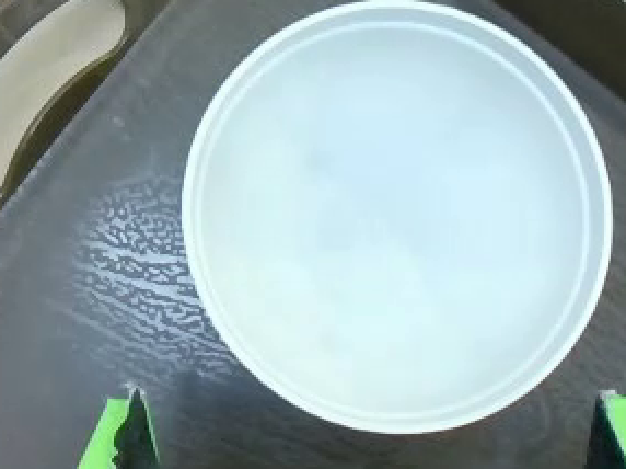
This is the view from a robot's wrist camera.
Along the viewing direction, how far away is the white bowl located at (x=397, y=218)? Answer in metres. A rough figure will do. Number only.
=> 0.25
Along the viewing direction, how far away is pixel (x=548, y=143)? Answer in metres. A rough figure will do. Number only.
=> 0.22
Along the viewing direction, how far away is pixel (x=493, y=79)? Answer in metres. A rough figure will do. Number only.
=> 0.22
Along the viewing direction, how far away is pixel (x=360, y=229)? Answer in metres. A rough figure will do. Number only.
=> 0.24
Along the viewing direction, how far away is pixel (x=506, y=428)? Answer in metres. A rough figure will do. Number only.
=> 0.25
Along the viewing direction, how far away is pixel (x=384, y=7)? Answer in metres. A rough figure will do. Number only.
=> 0.21
